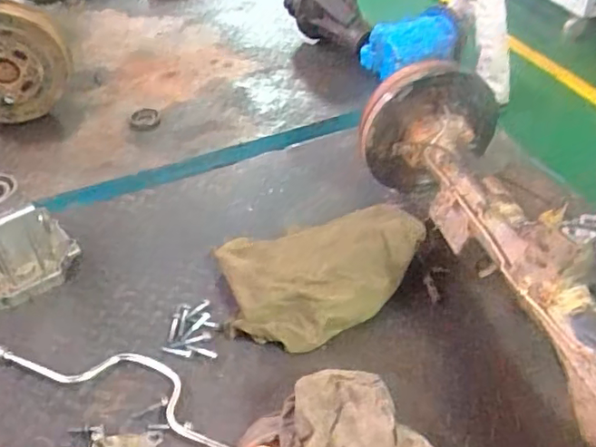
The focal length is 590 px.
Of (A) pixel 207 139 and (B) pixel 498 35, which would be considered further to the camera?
(B) pixel 498 35

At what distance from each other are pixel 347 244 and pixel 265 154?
0.362m

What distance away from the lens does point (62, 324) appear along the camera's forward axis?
2.747 feet

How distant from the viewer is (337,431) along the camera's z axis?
65.3cm

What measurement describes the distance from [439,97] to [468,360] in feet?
1.227

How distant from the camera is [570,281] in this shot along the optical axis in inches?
25.93

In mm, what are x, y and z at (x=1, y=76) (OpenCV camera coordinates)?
(-582, -288, 1161)

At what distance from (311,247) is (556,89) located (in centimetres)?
141.7

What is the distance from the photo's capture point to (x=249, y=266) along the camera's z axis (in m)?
0.869

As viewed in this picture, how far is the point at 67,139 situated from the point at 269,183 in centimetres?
43.1

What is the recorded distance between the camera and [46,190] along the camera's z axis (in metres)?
1.087

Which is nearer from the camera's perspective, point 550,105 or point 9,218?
point 9,218

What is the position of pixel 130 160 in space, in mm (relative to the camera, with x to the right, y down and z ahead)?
(-318, -119, 1123)

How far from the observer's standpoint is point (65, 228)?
1.020 m

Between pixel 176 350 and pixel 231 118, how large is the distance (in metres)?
0.522

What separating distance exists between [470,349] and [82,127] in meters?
0.854

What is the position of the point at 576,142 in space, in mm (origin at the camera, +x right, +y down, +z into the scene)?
(901, -261, 1917)

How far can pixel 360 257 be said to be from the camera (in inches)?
32.49

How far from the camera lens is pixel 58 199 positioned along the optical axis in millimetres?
1064

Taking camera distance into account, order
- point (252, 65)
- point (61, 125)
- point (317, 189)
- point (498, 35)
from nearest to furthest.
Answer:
1. point (317, 189)
2. point (61, 125)
3. point (252, 65)
4. point (498, 35)

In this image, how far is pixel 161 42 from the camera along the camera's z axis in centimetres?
143.1

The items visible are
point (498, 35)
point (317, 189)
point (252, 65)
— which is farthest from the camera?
point (498, 35)

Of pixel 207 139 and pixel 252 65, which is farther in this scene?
pixel 252 65
